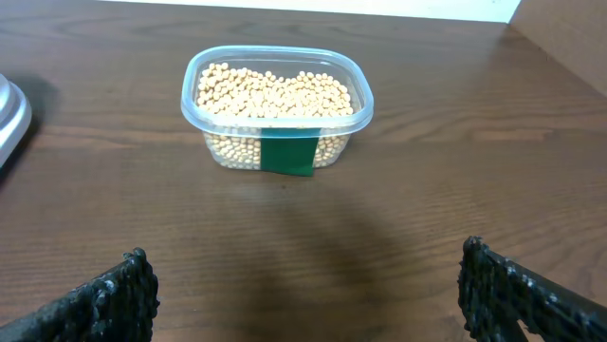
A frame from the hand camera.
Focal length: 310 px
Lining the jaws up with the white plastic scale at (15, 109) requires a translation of 259 millimetres left and 6 millimetres up.
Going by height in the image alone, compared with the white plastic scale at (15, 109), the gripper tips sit lower.
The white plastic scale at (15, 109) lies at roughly 276 millimetres from the camera.
